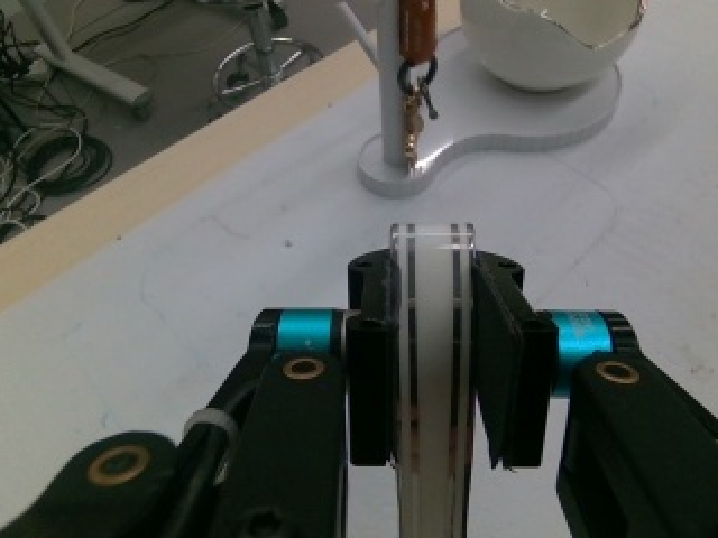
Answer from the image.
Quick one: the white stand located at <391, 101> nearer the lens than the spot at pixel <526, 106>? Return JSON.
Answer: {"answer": true}
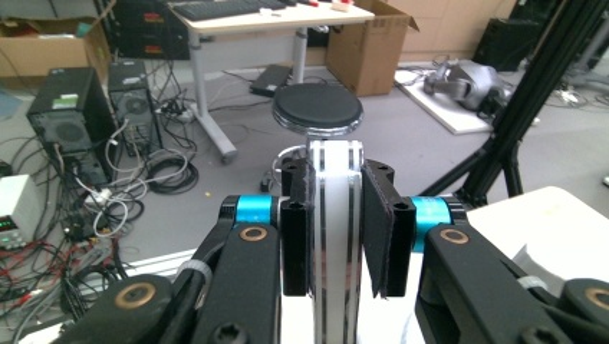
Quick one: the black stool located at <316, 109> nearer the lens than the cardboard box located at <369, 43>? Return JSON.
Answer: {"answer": true}
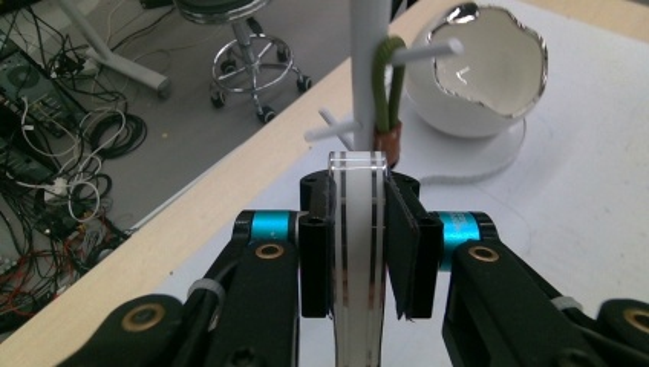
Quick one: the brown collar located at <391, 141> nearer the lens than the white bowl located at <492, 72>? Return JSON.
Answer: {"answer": true}
